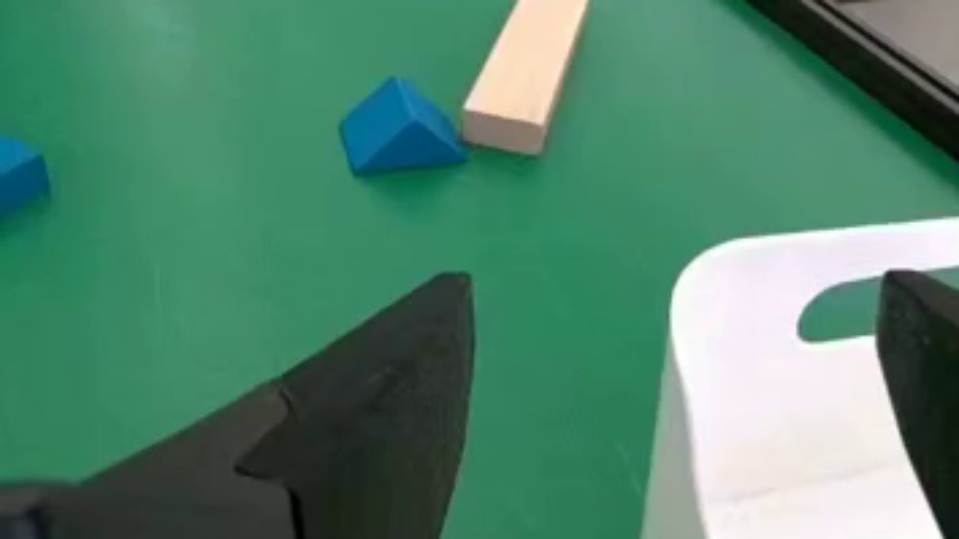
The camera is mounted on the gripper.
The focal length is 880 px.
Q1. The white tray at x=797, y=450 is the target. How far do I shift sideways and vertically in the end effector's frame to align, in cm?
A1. You'd move 4.0 cm right and 8.5 cm down.

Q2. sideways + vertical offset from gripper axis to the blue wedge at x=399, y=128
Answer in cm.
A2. Go 7.3 cm left and 3.7 cm down.

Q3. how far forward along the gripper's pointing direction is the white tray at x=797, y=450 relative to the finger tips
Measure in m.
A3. About 0.077 m along the axis.

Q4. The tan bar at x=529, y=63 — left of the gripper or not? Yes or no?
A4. yes

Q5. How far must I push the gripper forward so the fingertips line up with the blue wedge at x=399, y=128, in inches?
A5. 7.0 in.

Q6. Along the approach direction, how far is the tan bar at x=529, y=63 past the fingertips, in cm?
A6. It's 23.5 cm.

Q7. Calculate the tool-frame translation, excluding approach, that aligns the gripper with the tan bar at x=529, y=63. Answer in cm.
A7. You'd move 3.4 cm left and 2.9 cm down.

